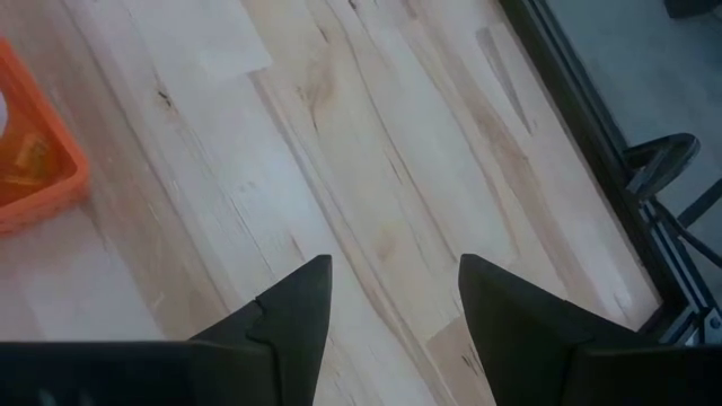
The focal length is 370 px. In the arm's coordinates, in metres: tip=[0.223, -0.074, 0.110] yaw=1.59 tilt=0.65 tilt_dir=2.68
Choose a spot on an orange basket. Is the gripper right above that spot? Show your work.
Orange basket: at (34, 208)
Where the gripper would land: (310, 273)
Gap right in the picture ≈ -0.123 m
Gap up in the picture ≈ 0.022 m
Picture right, in the arm's axes = (cos(yaw), sin(yaw)) = (cos(1.59), sin(1.59)) = (-0.019, 1.000)
Picture up, in the arm's axes = (-sin(yaw), cos(yaw)) = (-1.000, -0.019)
Move = gap right * picture right + gap up * picture up = -0.123 * (-0.019, 1.000) + 0.022 * (-1.000, -0.019) = (-0.020, -0.123) m
New position = tip + move = (0.223, -0.074) + (-0.020, -0.123) = (0.203, -0.197) m
Distance to move = sqrt((-0.020)^2 + (-0.123)^2) = 0.125 m
Lined up (within 0.02 m)? 0.125 >= 0.02, so no
